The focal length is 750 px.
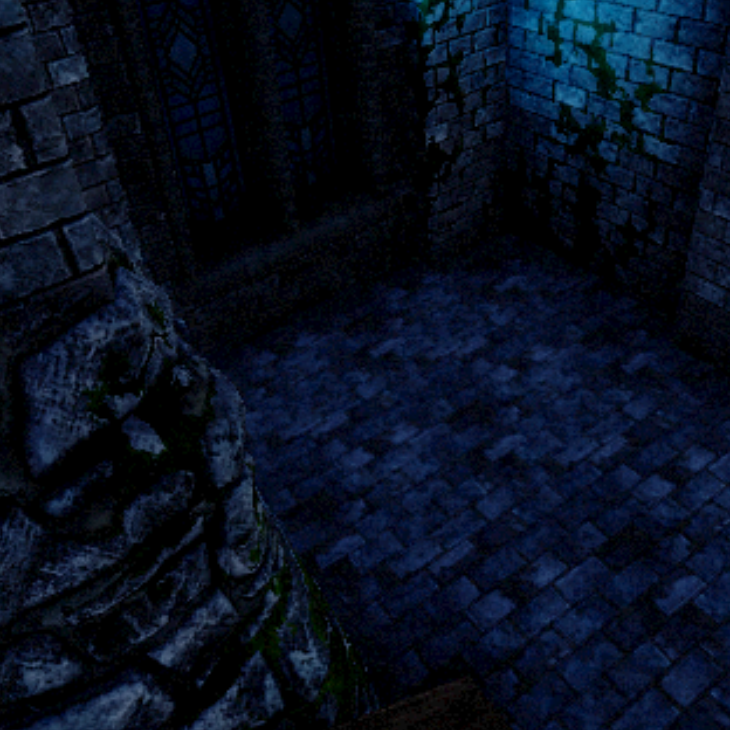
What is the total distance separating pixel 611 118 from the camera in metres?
6.31

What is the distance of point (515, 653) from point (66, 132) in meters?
4.35

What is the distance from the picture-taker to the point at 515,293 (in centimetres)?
728

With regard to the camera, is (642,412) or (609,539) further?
(642,412)

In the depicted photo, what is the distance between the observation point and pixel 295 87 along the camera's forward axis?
639cm

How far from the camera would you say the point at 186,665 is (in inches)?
115

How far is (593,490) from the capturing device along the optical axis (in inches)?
218

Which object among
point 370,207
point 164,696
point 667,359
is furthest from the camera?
point 370,207

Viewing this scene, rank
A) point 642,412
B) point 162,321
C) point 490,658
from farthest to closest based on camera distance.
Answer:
point 642,412 → point 490,658 → point 162,321

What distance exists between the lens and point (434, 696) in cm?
389

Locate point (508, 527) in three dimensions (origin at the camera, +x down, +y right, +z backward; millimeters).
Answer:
(1055, 953, -5350)

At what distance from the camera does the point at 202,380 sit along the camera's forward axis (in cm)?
266

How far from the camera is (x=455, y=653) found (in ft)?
15.5

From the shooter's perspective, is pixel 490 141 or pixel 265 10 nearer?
pixel 265 10

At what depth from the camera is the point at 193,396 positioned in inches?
102

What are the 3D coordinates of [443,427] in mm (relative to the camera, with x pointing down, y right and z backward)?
(442, 595, -6067)

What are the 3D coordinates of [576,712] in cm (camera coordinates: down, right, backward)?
(184, 113, -446)

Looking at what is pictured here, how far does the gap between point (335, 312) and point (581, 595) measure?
342 centimetres

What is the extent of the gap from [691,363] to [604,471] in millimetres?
1445

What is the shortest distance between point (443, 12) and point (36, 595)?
218 inches

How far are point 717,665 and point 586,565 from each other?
0.85 metres

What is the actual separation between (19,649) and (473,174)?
6.05 m

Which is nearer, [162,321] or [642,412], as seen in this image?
[162,321]
